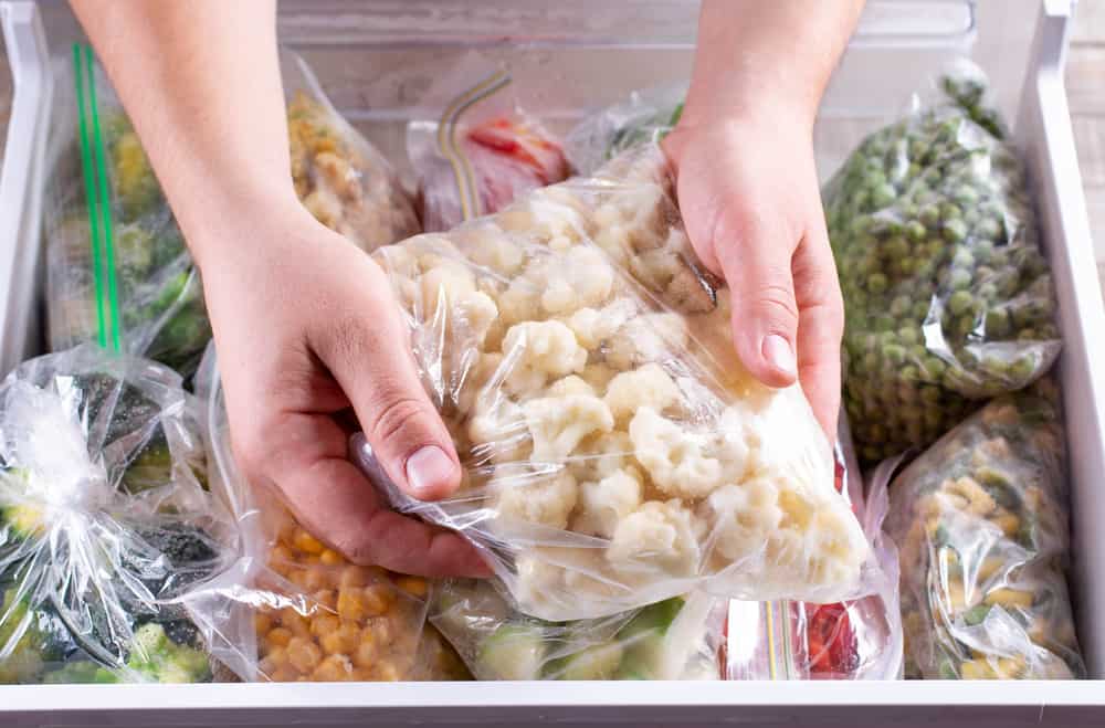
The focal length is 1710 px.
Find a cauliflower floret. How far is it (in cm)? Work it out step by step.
Position in the image: (655, 539)
Edges: (610, 541), (697, 539)
Size in pixels = √((697 - 610)² + (541 - 539)²) = 87 px
Real size ≈ 3.3 cm
Depth = focal length × real size / size in pixels = 1710 × 3.3 / 87 = 64.9 cm
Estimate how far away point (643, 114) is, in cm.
98.4
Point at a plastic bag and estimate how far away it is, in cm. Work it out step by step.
Position in the image: (612, 411)
Edges: (458, 230), (771, 597)
Size in pixels = √((771 - 458)² + (597 - 230)²) = 482 px
Real size ≈ 19.2 cm
Depth = focal length × real size / size in pixels = 1710 × 19.2 / 482 = 68.1 cm
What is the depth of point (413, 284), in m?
0.721
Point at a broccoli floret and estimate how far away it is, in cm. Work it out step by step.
Position in the image: (166, 657)
Edges: (134, 644), (210, 676)
Size in pixels = √((210 - 134)² + (676 - 644)²) = 82 px
Real size ≈ 3.6 cm
Depth = focal length × real size / size in pixels = 1710 × 3.6 / 82 = 75.1 cm
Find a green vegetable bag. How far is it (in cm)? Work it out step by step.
Position in the image: (936, 273)
Edges: (923, 445), (953, 74)
Size in pixels = √((953 - 923)² + (445 - 74)²) = 372 px
Real size ≈ 19.2 cm
Depth = focal length × real size / size in pixels = 1710 × 19.2 / 372 = 88.3 cm
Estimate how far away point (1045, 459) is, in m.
0.828
